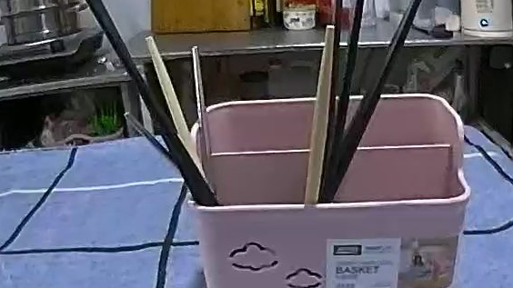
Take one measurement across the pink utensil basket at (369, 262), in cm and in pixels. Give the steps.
Physical size ≈ 13.6 cm
Opposite edges: (200, 240), (461, 230)
Size in the image = √((461 - 200)² + (240 - 230)²) = 261 px
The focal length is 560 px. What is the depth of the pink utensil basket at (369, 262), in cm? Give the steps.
Depth = focal length × physical size / size in the image = 560 × 13.6 / 261 = 29.2 cm
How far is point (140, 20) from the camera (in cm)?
174.6
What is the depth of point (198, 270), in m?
0.430
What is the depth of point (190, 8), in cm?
166.7
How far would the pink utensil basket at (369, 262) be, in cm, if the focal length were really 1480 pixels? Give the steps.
Depth = focal length × physical size / size in the image = 1480 × 13.6 / 261 = 77.1 cm
